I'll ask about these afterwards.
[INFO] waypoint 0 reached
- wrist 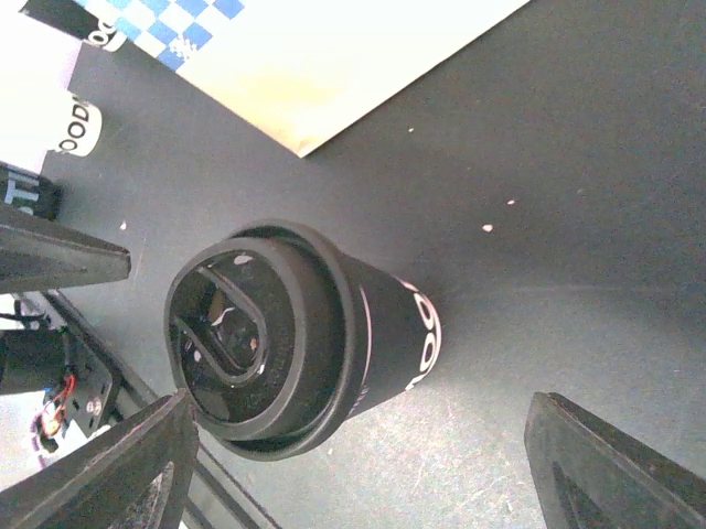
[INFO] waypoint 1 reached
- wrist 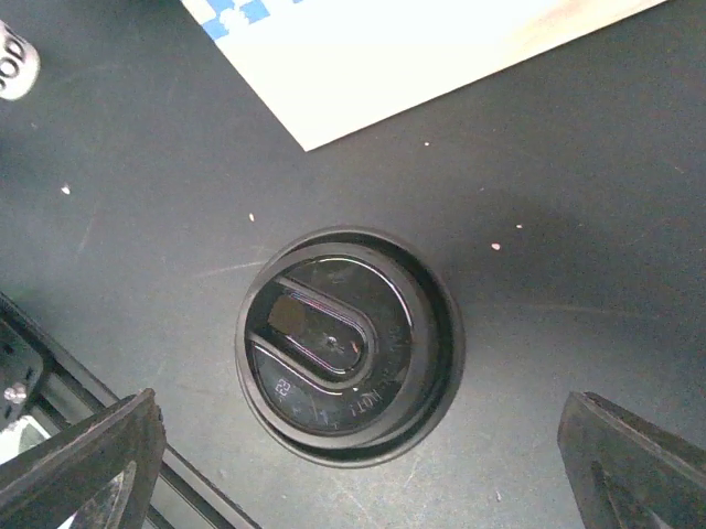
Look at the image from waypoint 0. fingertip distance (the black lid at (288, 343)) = 1.9 inches
